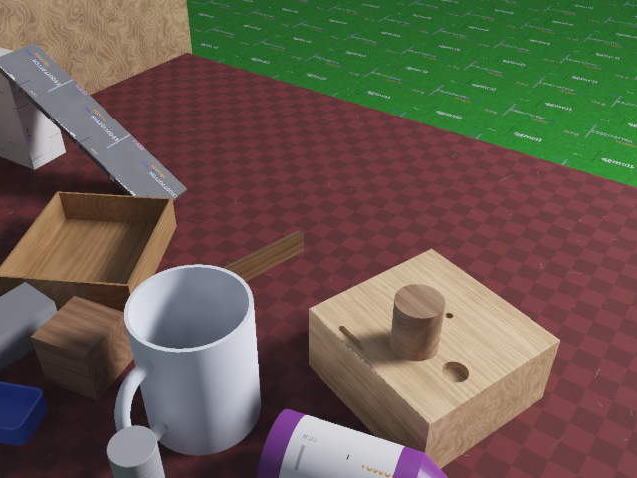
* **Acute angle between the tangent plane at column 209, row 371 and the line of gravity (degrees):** 0
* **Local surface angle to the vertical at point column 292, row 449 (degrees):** 67
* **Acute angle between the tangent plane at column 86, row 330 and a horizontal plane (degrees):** 0
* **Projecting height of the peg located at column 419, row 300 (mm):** 43
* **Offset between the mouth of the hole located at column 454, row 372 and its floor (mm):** 7
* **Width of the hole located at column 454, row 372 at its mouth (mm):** 20
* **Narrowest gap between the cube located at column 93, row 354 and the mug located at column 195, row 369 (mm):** 38
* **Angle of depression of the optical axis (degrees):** 37
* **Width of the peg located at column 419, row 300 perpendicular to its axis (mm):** 36
